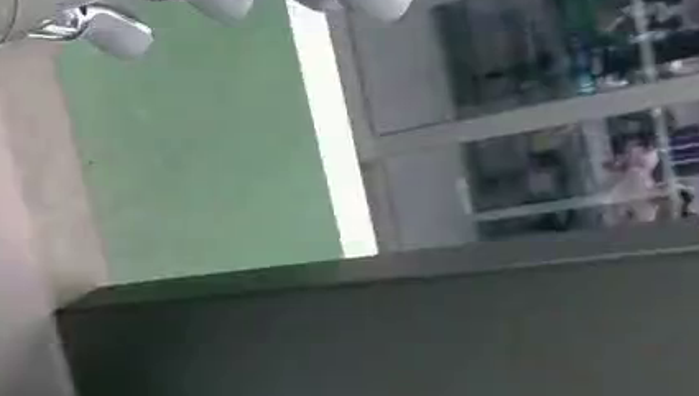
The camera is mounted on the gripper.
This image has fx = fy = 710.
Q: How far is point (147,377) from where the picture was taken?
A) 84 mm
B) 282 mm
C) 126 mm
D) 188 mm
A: B)
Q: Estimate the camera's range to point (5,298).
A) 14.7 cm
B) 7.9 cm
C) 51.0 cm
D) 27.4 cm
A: D)
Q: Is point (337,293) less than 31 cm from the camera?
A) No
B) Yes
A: B)
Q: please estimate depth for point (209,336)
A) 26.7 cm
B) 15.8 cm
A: A)
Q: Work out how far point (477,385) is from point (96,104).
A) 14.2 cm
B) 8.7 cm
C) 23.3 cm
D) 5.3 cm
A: C)
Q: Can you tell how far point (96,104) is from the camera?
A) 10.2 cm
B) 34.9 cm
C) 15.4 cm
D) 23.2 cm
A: B)
